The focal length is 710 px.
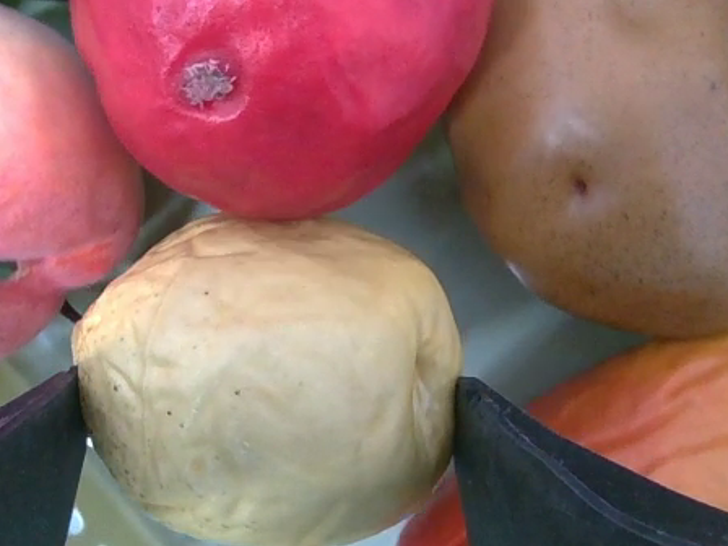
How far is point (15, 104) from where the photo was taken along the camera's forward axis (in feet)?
0.41

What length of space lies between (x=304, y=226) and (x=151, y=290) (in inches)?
1.14

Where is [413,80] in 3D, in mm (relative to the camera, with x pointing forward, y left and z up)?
(111, -7, 30)

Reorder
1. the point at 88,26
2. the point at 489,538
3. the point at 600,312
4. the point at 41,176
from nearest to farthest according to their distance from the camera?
the point at 489,538 < the point at 88,26 < the point at 41,176 < the point at 600,312

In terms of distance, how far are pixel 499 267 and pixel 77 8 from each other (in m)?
0.12

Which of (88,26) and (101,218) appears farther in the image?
(101,218)

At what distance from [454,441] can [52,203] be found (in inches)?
3.36

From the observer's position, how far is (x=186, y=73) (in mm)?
101

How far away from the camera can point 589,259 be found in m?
0.14

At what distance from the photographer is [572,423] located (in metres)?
0.15

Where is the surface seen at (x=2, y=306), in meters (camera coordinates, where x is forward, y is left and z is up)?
(0.137, 0.074, -0.007)

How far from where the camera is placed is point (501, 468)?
9.6 centimetres

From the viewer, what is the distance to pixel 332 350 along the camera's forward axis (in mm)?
109

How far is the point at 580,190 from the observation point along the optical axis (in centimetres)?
13.7

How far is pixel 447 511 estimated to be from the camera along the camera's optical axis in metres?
0.08

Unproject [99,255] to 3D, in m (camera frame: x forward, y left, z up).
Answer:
(0.141, 0.055, 0.004)

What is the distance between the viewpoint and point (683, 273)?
5.47 inches

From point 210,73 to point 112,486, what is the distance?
6.5 centimetres

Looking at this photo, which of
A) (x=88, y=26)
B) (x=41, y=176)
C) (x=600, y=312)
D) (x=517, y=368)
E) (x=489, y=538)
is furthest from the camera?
(x=517, y=368)

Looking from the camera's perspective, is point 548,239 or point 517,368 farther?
point 517,368

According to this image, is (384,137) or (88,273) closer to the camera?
(384,137)
